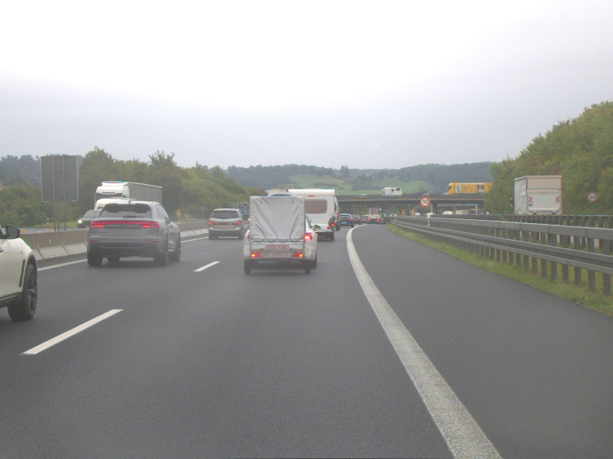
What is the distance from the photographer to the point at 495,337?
15375mm

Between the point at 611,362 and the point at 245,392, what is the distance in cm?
411

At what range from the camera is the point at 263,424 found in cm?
925

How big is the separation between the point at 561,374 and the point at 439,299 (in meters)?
9.80

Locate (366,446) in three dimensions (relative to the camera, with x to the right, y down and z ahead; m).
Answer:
(0.38, 1.38, 8.39)

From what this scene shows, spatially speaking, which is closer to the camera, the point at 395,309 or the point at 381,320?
the point at 381,320

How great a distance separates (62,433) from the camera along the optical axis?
8.90 meters

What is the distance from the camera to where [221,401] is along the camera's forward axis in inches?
407

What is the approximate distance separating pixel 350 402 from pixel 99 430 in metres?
2.20

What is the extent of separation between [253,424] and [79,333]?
689 cm

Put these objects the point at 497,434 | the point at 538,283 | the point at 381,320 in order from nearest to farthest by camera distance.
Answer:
the point at 497,434 → the point at 381,320 → the point at 538,283

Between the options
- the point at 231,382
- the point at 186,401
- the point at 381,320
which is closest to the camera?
the point at 186,401

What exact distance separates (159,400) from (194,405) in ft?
1.47

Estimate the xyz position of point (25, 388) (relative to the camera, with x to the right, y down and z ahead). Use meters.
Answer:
(-2.38, 1.34, 11.15)

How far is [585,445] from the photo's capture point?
27.9 feet

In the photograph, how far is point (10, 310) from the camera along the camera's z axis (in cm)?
1653

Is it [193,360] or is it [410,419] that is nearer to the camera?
[410,419]

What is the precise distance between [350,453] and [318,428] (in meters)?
0.83

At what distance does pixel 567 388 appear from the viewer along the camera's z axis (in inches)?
437

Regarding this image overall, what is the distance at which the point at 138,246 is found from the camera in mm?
33056

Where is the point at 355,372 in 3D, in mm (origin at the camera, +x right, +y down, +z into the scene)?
(460, 1329, 12255)

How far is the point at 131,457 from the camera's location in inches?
318

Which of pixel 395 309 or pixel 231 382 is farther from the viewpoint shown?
pixel 395 309
